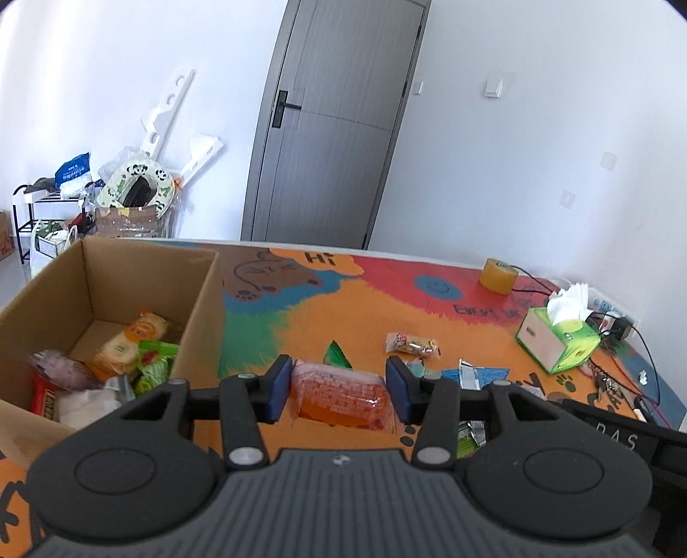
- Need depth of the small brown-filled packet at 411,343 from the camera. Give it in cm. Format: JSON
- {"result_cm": 35.2}
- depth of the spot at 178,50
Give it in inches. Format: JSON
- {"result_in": 46.7}
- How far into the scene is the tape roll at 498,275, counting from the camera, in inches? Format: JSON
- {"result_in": 22.9}
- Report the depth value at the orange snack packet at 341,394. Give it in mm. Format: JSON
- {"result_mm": 123}
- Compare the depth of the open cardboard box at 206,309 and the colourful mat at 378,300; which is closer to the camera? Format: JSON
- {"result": "open cardboard box"}
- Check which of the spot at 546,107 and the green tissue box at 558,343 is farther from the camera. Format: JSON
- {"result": "spot at 546,107"}
